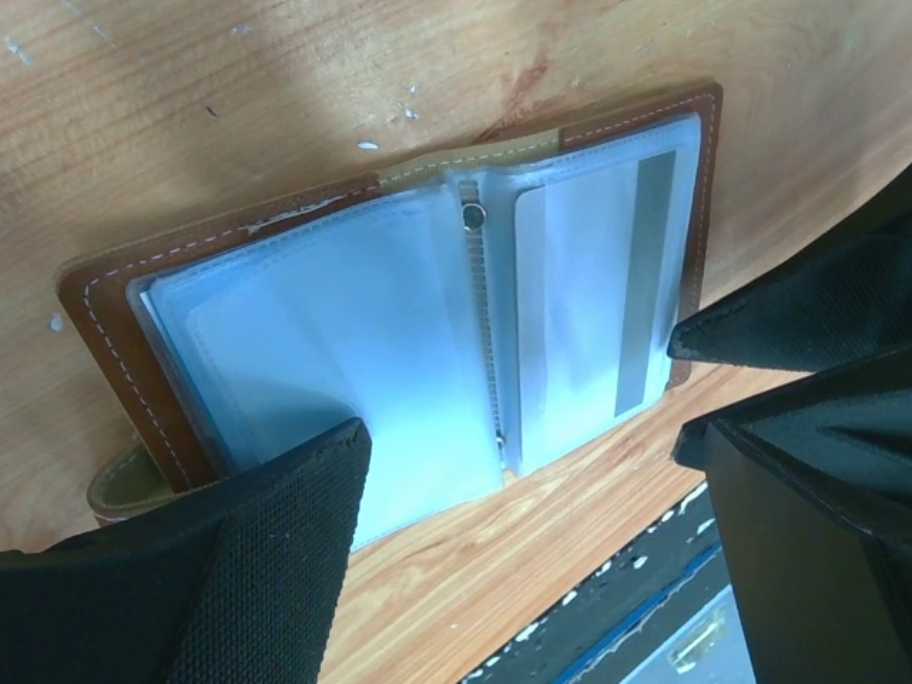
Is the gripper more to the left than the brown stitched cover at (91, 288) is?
no
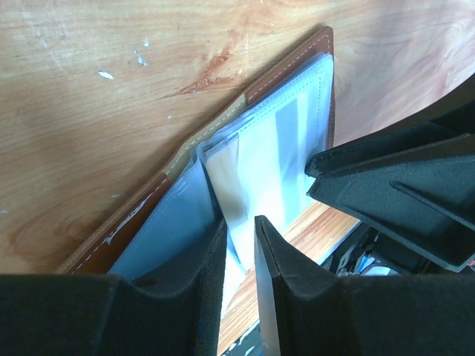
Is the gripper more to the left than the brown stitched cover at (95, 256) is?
no
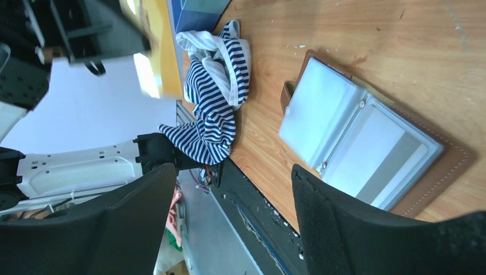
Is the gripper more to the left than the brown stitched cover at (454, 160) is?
yes
